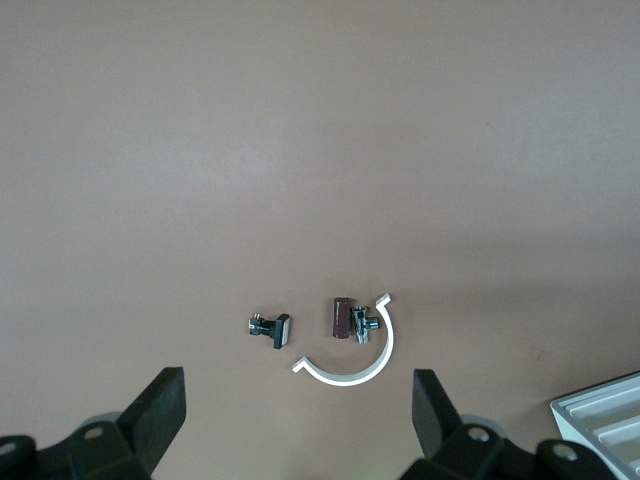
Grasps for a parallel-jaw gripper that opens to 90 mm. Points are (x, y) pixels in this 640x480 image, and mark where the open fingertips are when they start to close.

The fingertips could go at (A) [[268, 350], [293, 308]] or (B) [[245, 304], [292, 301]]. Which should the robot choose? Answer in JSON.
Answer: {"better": "A", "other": "misses"}

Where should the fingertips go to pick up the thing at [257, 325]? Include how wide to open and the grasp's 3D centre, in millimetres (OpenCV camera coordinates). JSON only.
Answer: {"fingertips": [[248, 316], [292, 339]], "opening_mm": 81, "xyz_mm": [-87, 137, 636]}

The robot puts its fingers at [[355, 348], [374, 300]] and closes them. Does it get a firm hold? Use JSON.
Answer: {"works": false, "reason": "blocked"}

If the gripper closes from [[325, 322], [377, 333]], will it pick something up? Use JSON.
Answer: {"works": true}

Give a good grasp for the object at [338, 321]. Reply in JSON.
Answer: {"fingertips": [[349, 292], [356, 345]]}

